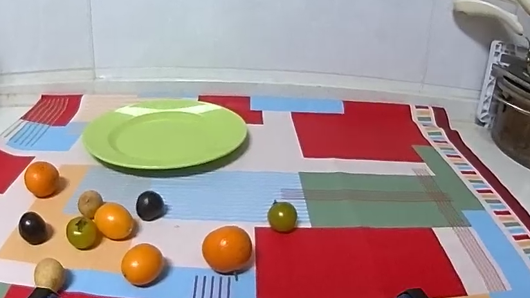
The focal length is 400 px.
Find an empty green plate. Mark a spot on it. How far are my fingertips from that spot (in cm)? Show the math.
Where the fingertips would meet: pixel (231, 281), depth ≈ 12.9 cm
Empty green plate: pixel (166, 136), depth ≈ 53.7 cm
Forward = object depth - fingertip depth = 53.7 - 12.9 = 40.8 cm
Right of the fingertips ≈ -8.6 cm
Down from the fingertips ≈ -8.6 cm
Straight-line distance = sqrt(forward^2 + right^2 + down^2) = sqrt(40.8^2 + (-8.6)^2 + (-8.6)^2) = 42.6 cm
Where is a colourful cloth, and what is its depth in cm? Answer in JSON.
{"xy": [357, 264], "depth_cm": 32.8}
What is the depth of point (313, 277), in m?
0.315
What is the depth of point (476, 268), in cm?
31.5
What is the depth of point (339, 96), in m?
0.642
